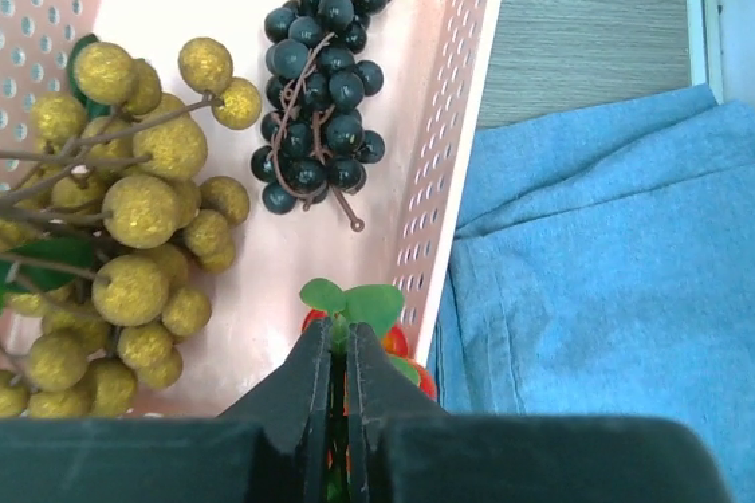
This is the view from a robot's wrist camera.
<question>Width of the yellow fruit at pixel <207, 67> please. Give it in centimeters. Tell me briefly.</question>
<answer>I'd put it at 2.0 cm.</answer>
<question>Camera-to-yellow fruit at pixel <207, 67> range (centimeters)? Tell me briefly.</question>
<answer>About 20.1 cm from the camera.</answer>
